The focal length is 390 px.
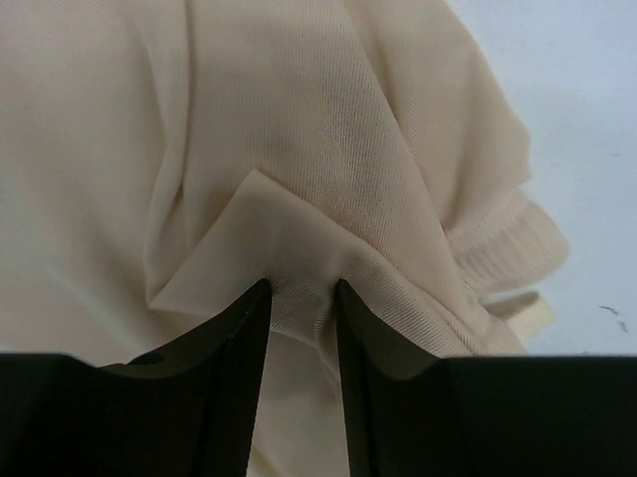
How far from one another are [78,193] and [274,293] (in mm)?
80

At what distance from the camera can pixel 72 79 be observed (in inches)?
4.57

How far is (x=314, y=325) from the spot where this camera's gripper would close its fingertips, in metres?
0.016

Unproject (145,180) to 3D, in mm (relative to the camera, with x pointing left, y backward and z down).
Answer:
(61, -138, -23)

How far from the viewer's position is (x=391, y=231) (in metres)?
0.140

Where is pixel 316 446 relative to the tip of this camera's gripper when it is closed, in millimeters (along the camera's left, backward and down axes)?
(-5, -34, 79)

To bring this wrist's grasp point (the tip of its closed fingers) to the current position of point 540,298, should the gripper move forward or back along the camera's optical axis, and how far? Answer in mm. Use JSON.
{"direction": "forward", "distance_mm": 44}

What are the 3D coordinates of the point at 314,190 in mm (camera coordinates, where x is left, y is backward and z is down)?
(2, -135, -19)

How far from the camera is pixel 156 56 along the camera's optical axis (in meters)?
0.115

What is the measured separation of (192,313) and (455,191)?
112 millimetres

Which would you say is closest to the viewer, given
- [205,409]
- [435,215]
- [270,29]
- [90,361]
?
[205,409]

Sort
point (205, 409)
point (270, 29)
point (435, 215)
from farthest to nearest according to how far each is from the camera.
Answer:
point (435, 215) > point (270, 29) > point (205, 409)

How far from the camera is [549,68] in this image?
0.450 ft

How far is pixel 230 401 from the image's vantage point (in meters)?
0.081

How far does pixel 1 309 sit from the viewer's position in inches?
6.54

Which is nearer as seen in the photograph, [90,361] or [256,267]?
[256,267]

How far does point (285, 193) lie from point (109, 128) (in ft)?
0.199

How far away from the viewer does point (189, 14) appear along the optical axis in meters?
0.111

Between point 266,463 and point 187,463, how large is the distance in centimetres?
13.8

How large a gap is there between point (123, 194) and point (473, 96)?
0.130m

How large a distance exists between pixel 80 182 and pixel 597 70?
19.1 cm

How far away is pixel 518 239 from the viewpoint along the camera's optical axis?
15.3cm

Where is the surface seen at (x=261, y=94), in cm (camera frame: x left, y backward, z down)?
(1.8, -12.4, -4.8)

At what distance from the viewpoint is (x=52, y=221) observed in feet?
0.477

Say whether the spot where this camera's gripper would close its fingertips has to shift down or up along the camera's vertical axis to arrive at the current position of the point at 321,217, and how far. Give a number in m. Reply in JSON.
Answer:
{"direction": "up", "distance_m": 0.026}

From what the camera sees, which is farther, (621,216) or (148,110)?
(621,216)

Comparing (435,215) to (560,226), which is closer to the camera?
(435,215)
